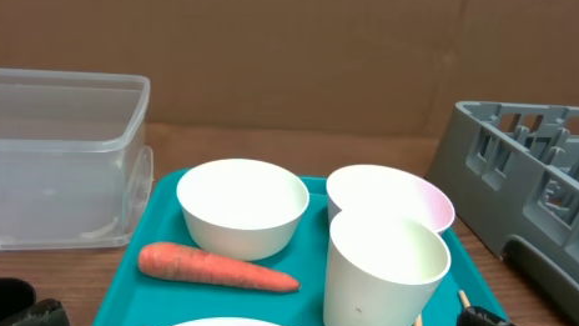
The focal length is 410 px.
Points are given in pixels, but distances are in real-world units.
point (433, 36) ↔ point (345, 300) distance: 46 cm
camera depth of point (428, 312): 33 cm
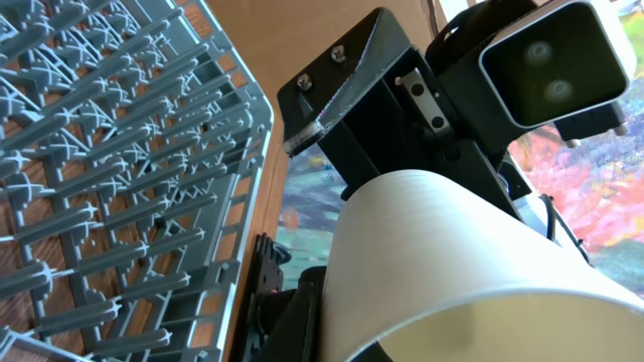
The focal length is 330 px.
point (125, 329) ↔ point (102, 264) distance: 8 cm
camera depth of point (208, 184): 48 cm
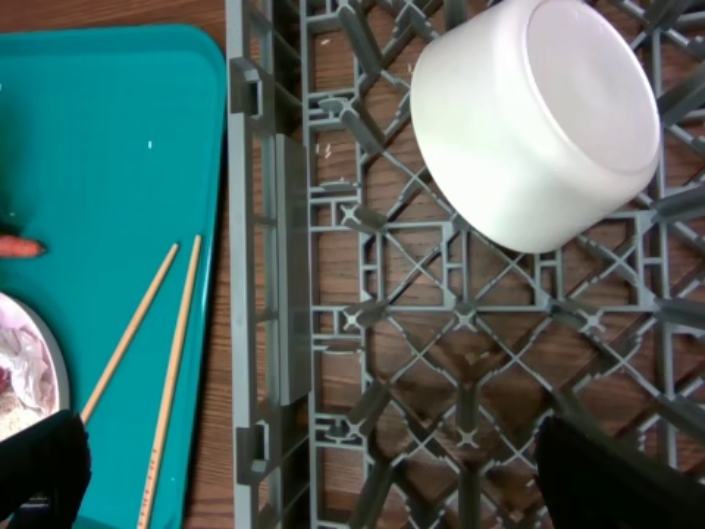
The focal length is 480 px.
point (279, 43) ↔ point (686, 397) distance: 30 cm
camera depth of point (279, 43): 29 cm
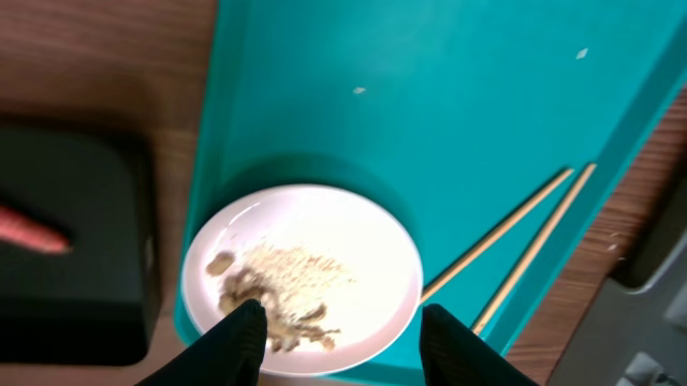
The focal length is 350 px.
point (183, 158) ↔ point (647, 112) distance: 33 cm
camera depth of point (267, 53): 22 cm
